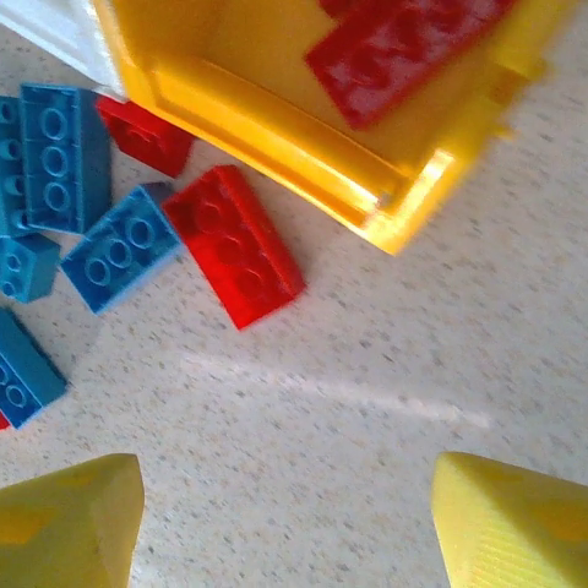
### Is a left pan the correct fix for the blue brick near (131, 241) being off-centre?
yes

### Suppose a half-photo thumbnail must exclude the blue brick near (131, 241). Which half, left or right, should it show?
right

